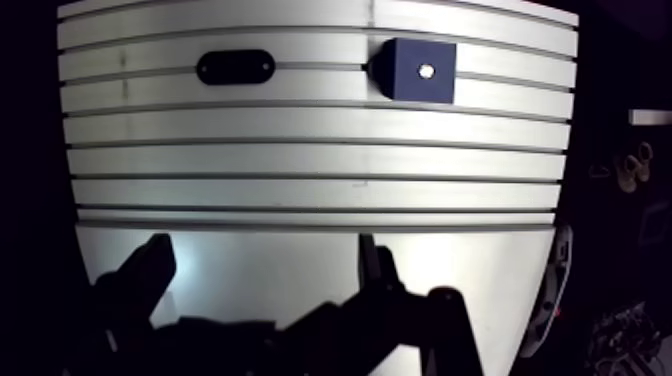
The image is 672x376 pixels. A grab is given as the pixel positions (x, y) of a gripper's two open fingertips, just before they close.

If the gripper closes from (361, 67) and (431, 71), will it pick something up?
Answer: No

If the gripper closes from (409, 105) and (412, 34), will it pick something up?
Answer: Yes

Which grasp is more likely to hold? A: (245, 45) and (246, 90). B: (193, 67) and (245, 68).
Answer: A

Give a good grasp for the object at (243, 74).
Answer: [[233, 93], [234, 42]]

